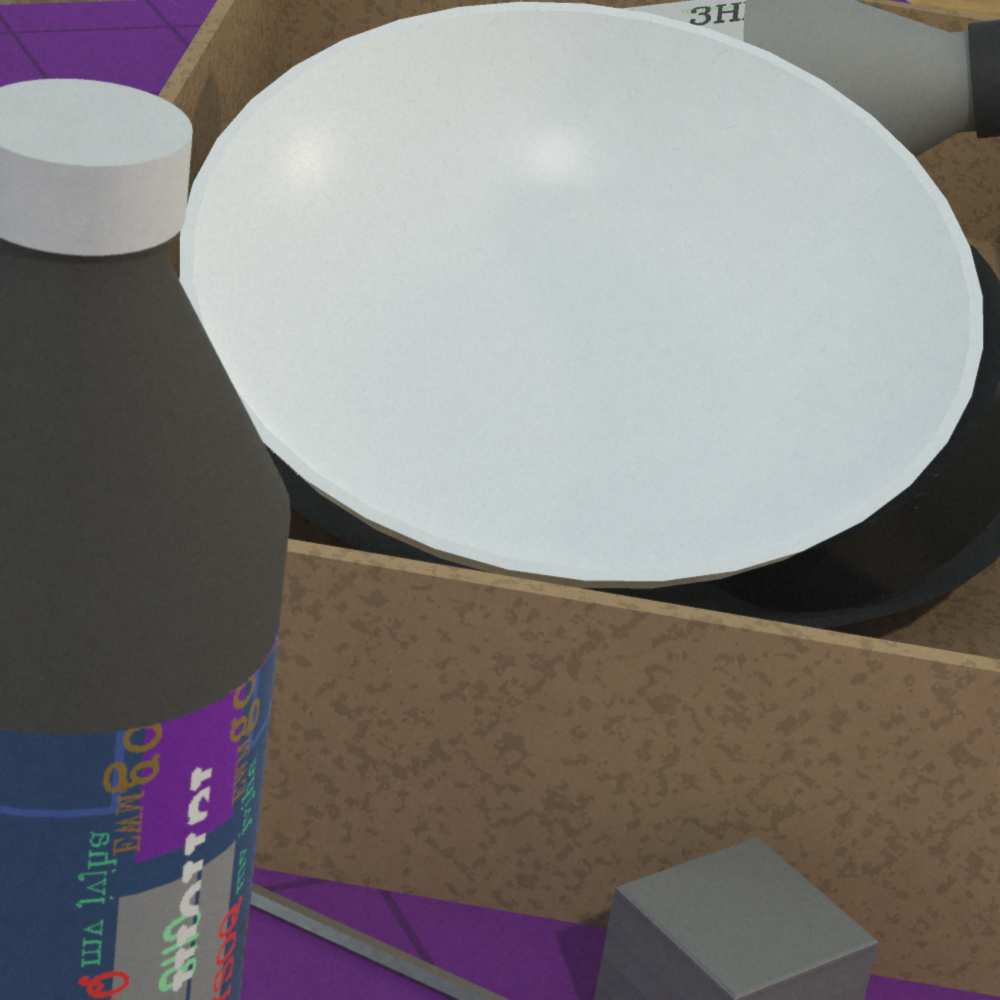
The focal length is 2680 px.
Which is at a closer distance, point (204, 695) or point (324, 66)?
point (204, 695)

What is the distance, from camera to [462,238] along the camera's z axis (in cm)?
64.9

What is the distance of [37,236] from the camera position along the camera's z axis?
0.358 meters

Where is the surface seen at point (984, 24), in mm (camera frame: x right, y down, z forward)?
(125, -122, 690)

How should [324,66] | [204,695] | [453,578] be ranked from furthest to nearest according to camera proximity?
1. [324,66]
2. [453,578]
3. [204,695]

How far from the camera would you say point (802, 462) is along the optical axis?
0.605m

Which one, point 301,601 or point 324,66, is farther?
point 324,66

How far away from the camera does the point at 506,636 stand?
0.507 meters

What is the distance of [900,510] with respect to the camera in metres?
0.587

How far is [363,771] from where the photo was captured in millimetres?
526

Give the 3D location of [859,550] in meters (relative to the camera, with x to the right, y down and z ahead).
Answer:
(0.080, 0.011, 0.593)

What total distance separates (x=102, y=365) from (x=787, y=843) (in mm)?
211

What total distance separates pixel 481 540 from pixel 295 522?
86 mm

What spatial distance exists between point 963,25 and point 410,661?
394mm

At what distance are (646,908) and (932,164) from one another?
41.7 cm

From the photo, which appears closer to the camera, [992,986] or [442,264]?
[992,986]

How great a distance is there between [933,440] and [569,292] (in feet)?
0.358

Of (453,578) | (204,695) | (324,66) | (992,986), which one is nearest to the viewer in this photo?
(204,695)

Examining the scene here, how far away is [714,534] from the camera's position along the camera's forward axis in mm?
588

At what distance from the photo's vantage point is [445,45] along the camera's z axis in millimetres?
649

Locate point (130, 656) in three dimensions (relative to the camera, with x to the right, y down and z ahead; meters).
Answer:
(-0.051, 0.022, 0.372)

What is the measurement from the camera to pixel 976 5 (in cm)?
168.2

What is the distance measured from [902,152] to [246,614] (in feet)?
0.970
